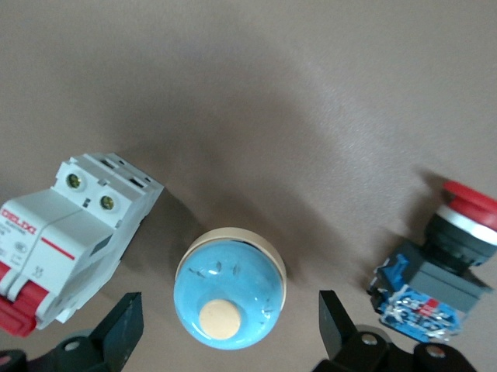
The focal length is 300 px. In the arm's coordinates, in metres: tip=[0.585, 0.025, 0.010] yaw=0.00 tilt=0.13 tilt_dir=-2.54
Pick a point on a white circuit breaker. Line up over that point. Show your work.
White circuit breaker: at (66, 234)
Going straight down, the gripper lands at: (230, 296)
Error right in the image: about -0.056 m
Error up in the image: about 0.051 m
Image right, in the arm's axes = (cos(yaw), sin(yaw)) = (cos(0.00), sin(0.00)) = (1.000, 0.000)
Image up, in the arm's axes = (-sin(yaw), cos(yaw)) = (0.000, 1.000)
Move = error right * image right + error up * image up = -0.056 * (1.000, 0.000) + 0.051 * (0.000, 1.000) = (-0.056, 0.051) m
Target = tip + move = (0.585, 0.025) + (-0.056, 0.051) = (0.529, 0.076) m
Length of the move = sqrt((-0.056)^2 + 0.051^2) = 0.076 m
Lined up before the move (within 0.02 m)? 0.076 >= 0.02, so no
